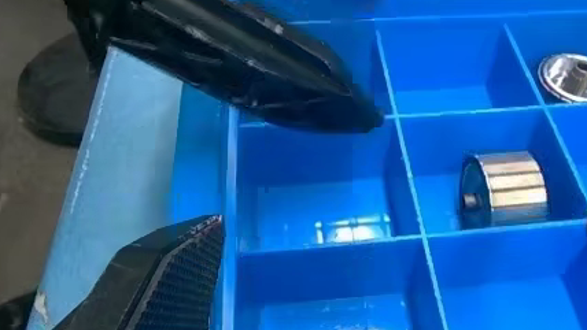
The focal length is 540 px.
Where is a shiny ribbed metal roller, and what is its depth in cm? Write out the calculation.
Position in the image: (504, 191)
Edge pixels: (460, 192), (545, 185)
Size in the image = sqrt((545 - 460)**2 + (192 - 185)**2) = 85 px
True size ~ 3.2 cm
Distance = focal length * true size / size in the image = 540 * 3.2 / 85 = 20.3 cm
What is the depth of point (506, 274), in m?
0.19
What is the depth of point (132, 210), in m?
0.21
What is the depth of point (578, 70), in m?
0.23
